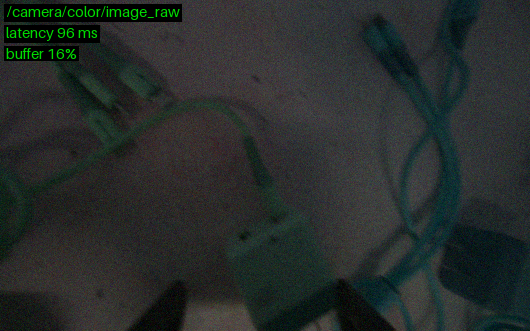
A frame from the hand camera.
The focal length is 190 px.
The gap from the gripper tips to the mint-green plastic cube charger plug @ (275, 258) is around 2.8 centimetres.
